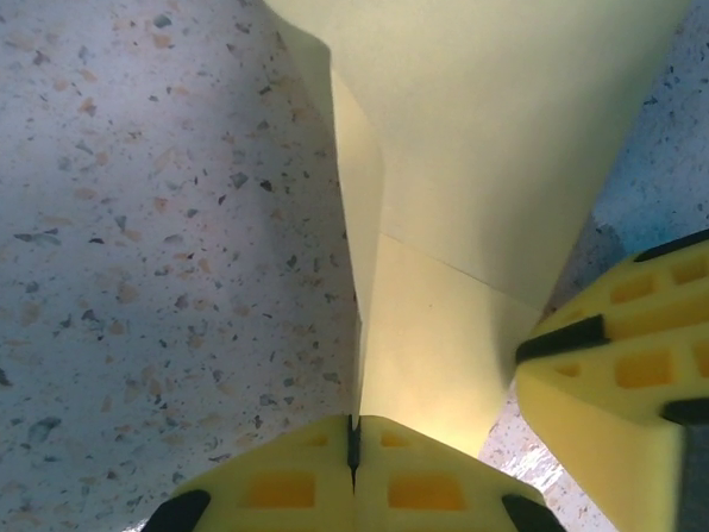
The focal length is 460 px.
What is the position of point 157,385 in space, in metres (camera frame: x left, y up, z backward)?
(0.039, -0.024, -0.091)

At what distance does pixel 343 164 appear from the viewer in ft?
0.327

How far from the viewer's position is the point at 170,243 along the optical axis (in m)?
0.090

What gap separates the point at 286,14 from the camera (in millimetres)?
93

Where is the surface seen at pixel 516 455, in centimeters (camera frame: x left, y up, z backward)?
(-4.4, -5.2, -12.6)

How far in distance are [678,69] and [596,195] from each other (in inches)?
1.86

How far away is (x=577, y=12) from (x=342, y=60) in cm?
6.6

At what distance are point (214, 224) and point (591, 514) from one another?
0.138 meters

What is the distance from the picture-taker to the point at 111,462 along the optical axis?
8.9 cm

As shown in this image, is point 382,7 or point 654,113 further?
point 654,113

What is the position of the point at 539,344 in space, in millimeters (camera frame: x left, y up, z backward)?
(-43, -18, -109)

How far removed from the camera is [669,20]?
131 mm

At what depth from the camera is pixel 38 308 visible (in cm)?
8.3

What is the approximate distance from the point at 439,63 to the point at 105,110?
6.9 centimetres

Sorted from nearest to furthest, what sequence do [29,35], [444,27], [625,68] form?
[29,35] < [444,27] < [625,68]

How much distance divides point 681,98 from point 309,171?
4.54 inches

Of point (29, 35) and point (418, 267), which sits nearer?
point (29, 35)

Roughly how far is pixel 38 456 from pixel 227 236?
5.4 centimetres

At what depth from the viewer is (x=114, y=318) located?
3.43 inches

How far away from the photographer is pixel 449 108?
105mm

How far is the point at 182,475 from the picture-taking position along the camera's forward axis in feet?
0.309

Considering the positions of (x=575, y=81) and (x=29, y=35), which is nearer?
(x=29, y=35)

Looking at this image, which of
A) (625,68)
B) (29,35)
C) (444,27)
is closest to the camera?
(29,35)
